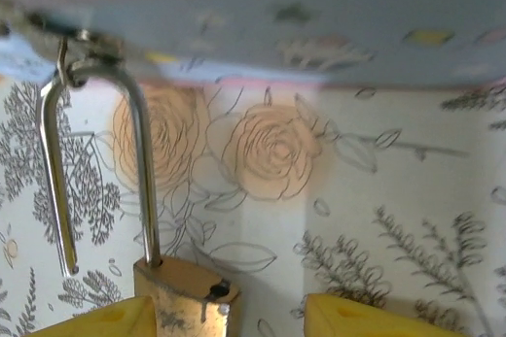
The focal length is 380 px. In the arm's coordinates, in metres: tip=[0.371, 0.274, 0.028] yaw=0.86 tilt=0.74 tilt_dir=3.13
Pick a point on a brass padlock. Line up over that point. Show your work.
Brass padlock: pixel (189, 315)
Going straight down, the gripper lands at: (230, 314)
Error right in the picture ≈ -0.009 m
Error up in the picture ≈ 0.000 m
Picture right, in the arm's axes = (cos(yaw), sin(yaw)) = (cos(0.86), sin(0.86)) = (0.652, 0.758)
Picture up, in the arm's axes = (-sin(yaw), cos(yaw)) = (-0.758, 0.652)
Move = error right · picture right + error up · picture up = -0.009 · (0.652, 0.758) + 0.000 · (-0.758, 0.652) = (-0.006, -0.007) m
Goal = tip + move = (0.371, 0.274) + (-0.006, -0.007) = (0.365, 0.267) m
Length of the move = √((-0.006)² + (-0.007)²) = 0.009 m
Lined up to begin with (within 0.02 m)? 0.009 < 0.02, so yes
